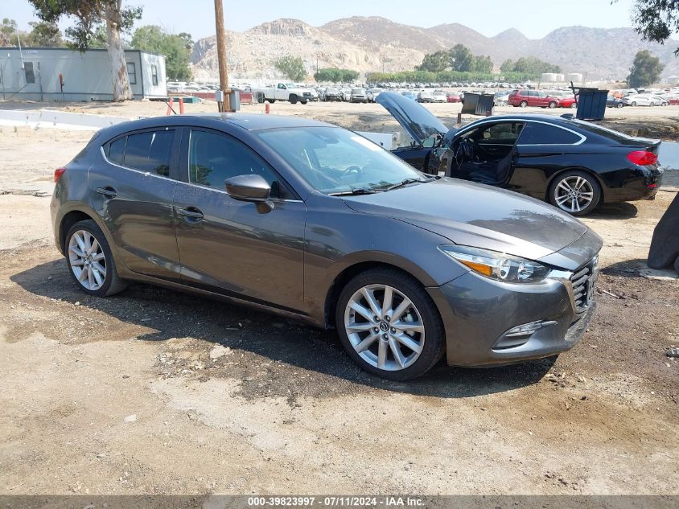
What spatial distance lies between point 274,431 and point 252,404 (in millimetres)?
336

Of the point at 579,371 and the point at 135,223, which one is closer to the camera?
the point at 579,371

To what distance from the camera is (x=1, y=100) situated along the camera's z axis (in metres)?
40.6

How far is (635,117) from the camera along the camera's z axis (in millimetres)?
27303

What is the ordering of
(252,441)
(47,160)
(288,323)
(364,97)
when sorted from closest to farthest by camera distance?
1. (252,441)
2. (288,323)
3. (47,160)
4. (364,97)

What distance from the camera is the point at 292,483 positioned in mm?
2838

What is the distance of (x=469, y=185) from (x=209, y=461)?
9.66 ft

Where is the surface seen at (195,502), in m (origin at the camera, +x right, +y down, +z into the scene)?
(-0.66, 1.14, 2.71)

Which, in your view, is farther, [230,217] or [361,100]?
[361,100]

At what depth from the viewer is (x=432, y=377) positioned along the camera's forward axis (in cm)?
386

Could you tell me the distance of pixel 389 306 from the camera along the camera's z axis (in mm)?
3693

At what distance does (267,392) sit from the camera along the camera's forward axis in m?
3.72

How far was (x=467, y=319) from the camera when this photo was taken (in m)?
3.43

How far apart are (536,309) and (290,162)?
1.95m

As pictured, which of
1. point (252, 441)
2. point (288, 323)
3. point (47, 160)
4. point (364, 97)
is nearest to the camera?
point (252, 441)

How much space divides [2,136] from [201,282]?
19.9 meters

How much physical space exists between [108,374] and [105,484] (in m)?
1.26

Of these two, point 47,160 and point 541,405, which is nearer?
point 541,405

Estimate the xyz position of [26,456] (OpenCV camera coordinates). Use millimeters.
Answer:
(-1629, 1049, 3069)

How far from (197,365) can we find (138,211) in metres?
1.47

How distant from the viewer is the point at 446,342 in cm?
356

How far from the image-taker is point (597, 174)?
843 cm

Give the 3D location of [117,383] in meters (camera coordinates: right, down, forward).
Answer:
(-1.44, 0.84, 3.85)
